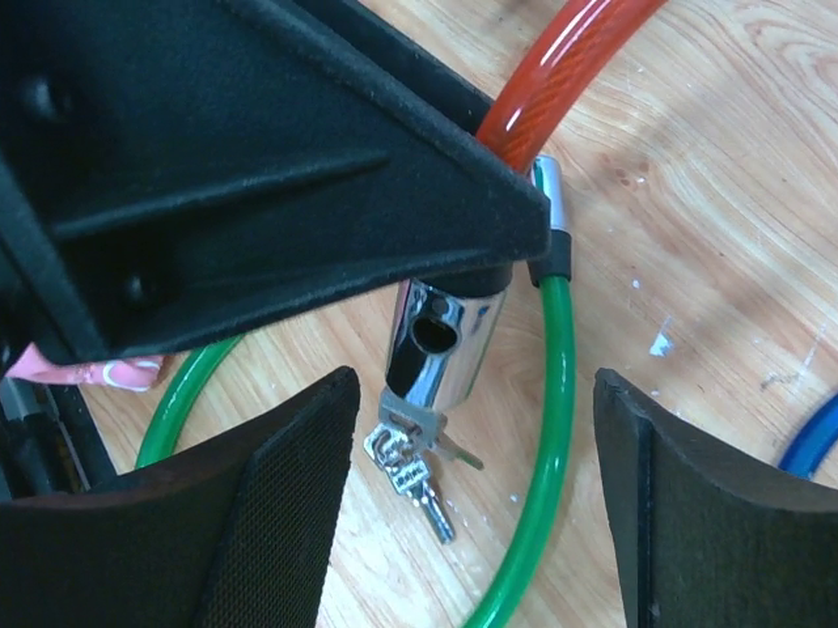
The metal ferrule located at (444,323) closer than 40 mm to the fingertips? Yes.
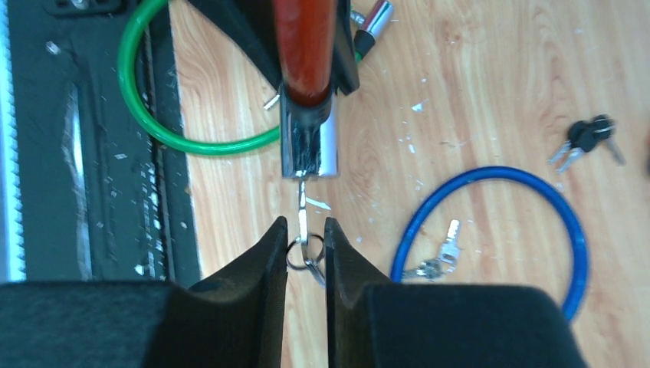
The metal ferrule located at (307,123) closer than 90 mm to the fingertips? Yes.
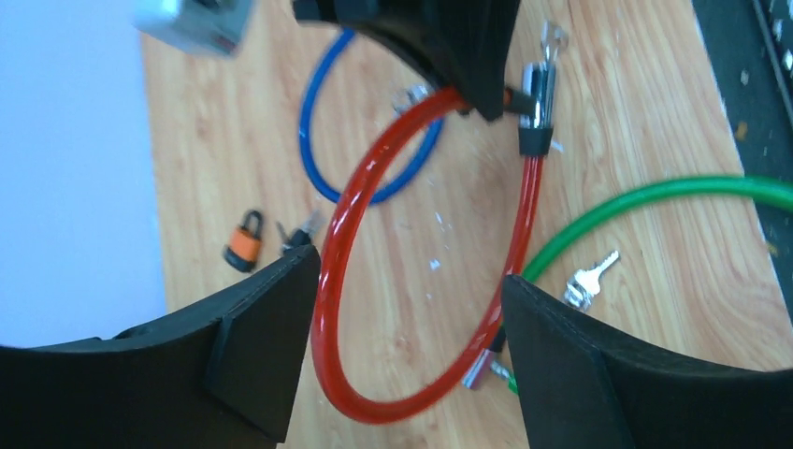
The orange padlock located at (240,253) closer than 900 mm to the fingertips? Yes.
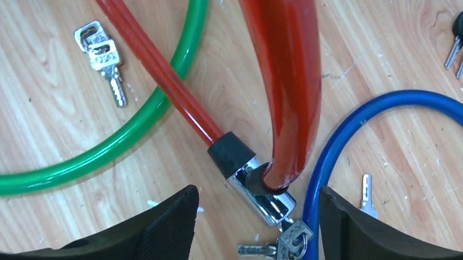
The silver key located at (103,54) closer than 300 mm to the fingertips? Yes.
